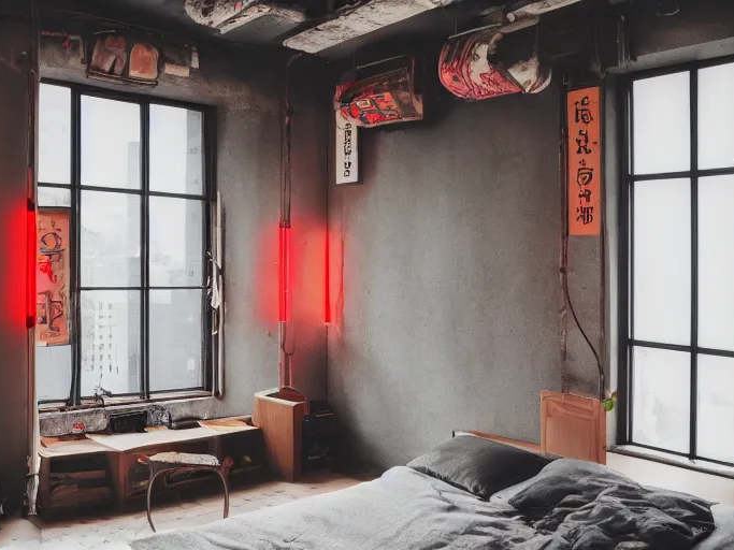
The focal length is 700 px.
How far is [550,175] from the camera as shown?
16.1ft

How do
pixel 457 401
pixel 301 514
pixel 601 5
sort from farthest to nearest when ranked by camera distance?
pixel 457 401 > pixel 601 5 > pixel 301 514

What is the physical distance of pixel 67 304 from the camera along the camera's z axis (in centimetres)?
560

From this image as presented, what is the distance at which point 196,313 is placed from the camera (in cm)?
636

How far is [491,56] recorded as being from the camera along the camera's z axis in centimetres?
464

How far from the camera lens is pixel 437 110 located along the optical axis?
5.71m

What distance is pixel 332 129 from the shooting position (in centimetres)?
680

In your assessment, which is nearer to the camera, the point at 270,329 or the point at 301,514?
the point at 301,514

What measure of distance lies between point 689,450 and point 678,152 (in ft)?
6.23

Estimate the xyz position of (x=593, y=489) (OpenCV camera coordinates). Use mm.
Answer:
(1179, 1114, 3611)

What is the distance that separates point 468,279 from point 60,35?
3.66 meters

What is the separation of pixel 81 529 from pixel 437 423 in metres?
2.77

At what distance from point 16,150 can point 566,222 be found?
4.01 meters

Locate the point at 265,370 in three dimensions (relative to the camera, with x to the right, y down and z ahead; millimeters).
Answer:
(-946, 890, 6526)

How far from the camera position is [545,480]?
377 centimetres

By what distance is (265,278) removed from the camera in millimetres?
6526

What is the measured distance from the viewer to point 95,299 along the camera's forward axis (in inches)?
229

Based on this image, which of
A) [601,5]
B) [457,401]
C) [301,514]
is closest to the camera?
[301,514]

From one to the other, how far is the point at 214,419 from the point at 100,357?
113 centimetres

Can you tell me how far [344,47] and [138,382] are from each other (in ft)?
11.4

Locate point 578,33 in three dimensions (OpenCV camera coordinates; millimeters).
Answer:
(1411, -1608, 4631)

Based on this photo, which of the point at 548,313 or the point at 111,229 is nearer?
the point at 548,313

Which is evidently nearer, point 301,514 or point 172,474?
point 301,514
